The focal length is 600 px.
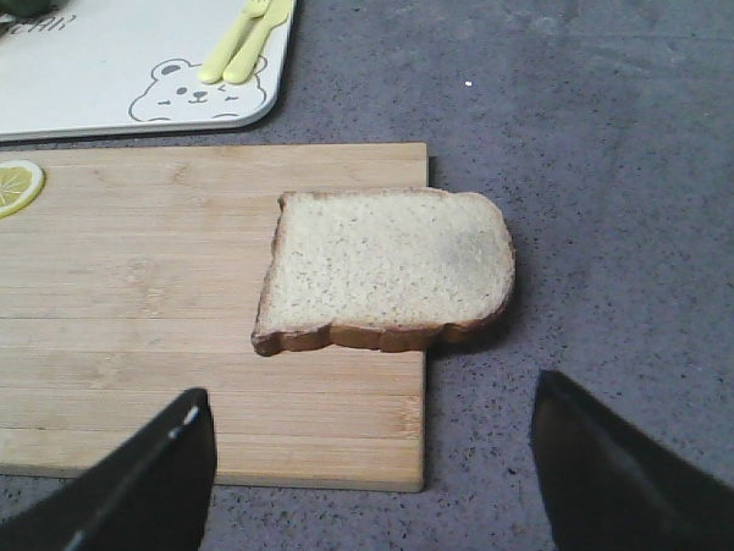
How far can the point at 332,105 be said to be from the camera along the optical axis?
0.485 meters

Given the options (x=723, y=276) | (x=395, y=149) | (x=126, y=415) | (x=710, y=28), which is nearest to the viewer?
(x=126, y=415)

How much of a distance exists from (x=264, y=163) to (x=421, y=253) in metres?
0.150

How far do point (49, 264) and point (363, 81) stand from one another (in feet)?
0.917

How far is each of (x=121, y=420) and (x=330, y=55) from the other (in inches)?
14.29

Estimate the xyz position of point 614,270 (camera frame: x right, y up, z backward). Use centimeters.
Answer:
(14.6, 0.3, -35.5)

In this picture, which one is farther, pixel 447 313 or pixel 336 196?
pixel 336 196

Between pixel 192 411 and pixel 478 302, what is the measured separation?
22.7 cm

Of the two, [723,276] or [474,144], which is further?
[474,144]

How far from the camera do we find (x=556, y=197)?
1.304 feet

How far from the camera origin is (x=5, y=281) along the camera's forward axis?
1.217 ft

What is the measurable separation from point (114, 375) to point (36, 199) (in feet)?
0.558

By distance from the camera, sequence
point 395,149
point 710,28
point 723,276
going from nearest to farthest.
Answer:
point 723,276 → point 395,149 → point 710,28

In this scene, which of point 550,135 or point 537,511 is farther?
point 550,135

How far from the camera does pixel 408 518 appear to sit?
277 millimetres

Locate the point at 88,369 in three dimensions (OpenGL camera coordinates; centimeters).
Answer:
(-14.9, -5.0, -32.6)

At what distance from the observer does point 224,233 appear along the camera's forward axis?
38.2 cm

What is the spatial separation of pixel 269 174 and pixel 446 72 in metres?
0.188

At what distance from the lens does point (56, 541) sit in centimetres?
6.8

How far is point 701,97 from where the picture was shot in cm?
44.9

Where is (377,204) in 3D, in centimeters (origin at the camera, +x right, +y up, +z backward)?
(0.7, 4.3, -36.1)

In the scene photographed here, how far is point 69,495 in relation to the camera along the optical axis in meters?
0.079

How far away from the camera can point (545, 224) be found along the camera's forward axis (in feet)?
1.257
